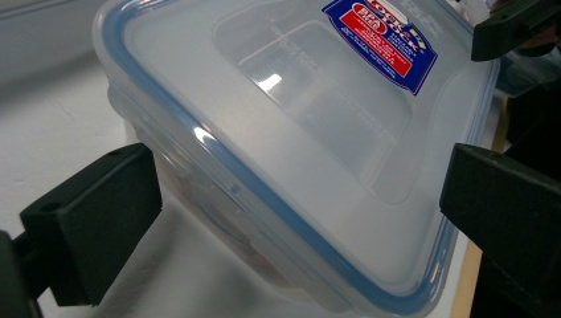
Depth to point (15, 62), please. 125 mm
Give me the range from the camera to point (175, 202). 127 mm
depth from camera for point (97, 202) 62 mm
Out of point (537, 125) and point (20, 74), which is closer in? point (20, 74)
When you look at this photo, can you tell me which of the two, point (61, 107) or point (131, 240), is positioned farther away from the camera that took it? point (61, 107)
